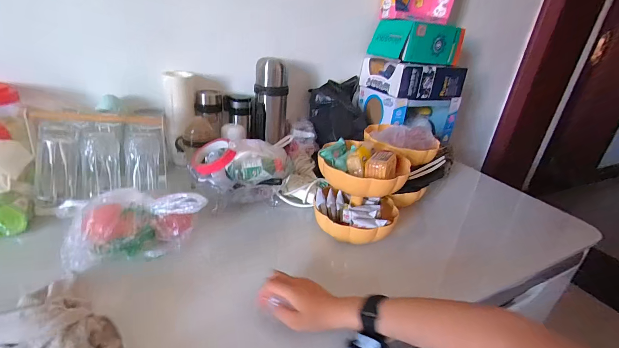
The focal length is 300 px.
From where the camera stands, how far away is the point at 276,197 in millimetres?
733

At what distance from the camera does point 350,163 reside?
57.4 cm

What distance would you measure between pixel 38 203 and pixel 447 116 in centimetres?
111.3

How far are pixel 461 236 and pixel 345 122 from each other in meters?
1.057

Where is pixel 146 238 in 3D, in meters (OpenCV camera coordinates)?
(-0.294, 0.117, 0.547)

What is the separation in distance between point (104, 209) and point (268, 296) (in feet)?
1.042

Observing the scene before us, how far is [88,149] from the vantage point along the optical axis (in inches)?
22.55

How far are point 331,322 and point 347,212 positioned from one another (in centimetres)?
22.9

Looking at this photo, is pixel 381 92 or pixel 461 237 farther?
pixel 461 237

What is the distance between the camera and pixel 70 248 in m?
0.492

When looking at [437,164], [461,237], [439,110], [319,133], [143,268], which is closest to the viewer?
[143,268]

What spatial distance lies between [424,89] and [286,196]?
0.522 m

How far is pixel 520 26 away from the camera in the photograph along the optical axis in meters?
1.293

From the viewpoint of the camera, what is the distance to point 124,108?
0.737 m

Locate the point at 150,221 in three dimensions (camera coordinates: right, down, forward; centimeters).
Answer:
(-28.6, 8.5, 54.4)

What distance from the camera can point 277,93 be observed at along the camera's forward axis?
854 mm

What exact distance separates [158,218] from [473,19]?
1.740 metres

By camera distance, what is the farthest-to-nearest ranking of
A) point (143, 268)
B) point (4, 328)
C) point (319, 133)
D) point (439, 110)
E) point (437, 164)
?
1. point (439, 110)
2. point (319, 133)
3. point (437, 164)
4. point (143, 268)
5. point (4, 328)

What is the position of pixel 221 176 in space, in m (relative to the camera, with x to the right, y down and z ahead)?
(-0.181, 0.004, 0.624)

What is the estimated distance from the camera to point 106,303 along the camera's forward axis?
47.3cm

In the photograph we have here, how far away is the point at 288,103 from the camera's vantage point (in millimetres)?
933

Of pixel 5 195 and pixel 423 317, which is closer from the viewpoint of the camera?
pixel 423 317

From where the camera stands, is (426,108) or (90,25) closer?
(90,25)
